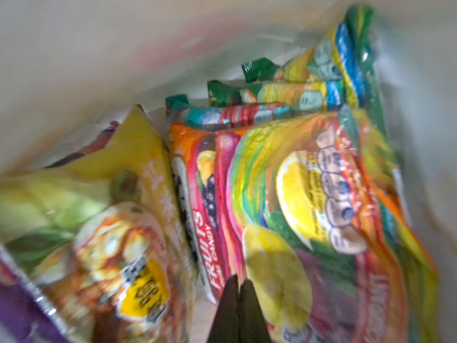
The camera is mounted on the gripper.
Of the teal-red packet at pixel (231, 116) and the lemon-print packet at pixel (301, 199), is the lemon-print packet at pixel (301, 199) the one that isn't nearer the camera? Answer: no
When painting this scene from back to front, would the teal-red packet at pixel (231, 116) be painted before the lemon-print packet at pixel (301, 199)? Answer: yes
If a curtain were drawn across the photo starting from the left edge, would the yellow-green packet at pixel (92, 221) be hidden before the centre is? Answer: yes
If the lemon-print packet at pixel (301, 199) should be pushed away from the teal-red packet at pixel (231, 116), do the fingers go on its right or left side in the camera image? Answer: left
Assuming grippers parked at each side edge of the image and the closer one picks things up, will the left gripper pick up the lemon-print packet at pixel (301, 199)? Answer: no
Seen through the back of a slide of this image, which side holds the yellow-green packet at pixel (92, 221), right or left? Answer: right
